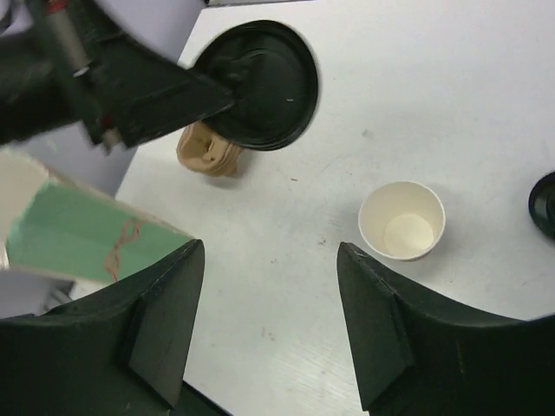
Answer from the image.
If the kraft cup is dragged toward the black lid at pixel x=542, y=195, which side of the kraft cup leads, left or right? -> Right
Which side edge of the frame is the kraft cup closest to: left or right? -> Right
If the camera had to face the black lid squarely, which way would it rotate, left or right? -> Right
